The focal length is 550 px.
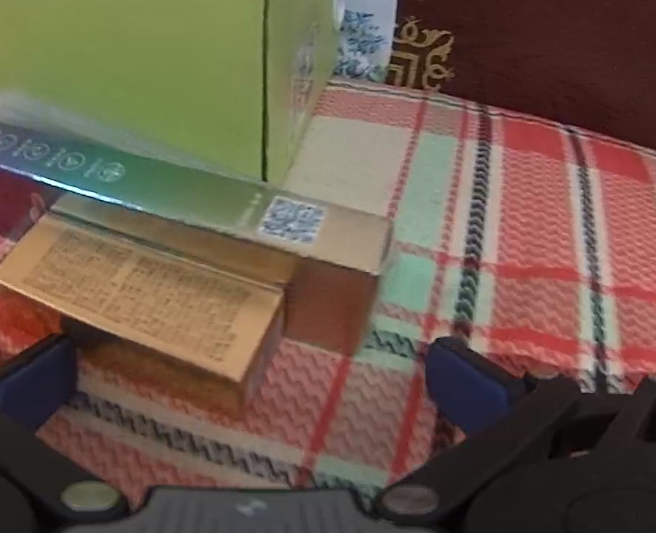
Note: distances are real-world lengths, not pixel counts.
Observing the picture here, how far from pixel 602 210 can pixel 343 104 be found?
5.39 inches

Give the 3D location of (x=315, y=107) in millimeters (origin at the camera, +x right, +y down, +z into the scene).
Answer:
(-5, -78, 261)

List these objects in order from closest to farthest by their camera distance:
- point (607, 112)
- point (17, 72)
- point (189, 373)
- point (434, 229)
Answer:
point (189, 373) → point (17, 72) → point (434, 229) → point (607, 112)

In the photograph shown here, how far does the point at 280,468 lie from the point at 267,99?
0.344ft

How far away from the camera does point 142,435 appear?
133 mm

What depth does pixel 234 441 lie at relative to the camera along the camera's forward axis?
0.448 ft

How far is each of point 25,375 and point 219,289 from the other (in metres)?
0.059

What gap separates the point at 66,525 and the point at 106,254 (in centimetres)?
10.4

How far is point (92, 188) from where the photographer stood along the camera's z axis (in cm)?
14.4

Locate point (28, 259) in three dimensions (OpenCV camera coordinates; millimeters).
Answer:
(-85, 0, 140)

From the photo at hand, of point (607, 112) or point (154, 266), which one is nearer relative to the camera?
point (154, 266)

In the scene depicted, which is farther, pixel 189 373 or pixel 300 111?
pixel 300 111

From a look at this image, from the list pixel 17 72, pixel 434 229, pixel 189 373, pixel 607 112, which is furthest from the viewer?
pixel 607 112

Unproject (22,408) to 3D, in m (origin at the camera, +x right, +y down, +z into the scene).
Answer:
(-0.059, 0.030, 0.093)

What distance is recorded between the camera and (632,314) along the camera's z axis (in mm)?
178

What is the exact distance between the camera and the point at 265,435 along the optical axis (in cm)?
13.9

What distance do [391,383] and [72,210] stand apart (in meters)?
0.107

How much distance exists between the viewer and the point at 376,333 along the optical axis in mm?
168

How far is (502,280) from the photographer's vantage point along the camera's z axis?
7.38 inches

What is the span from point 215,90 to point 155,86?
0.020 meters

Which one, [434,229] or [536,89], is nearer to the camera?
[434,229]

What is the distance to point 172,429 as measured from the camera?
0.136m

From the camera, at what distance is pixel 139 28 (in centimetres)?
14.2
